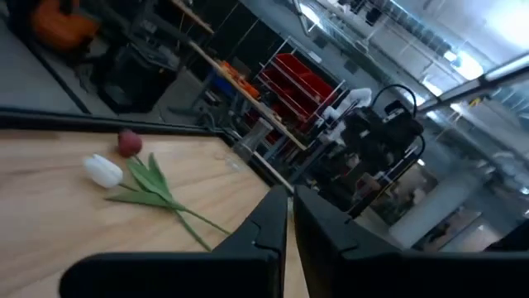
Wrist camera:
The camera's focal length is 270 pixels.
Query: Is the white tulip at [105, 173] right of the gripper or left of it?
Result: Left.
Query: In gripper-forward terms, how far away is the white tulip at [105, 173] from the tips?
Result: 19.2 centimeters.
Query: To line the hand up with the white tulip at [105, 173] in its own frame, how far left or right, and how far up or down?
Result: 20.3 centimeters to the left, then 7.7 centimeters down.
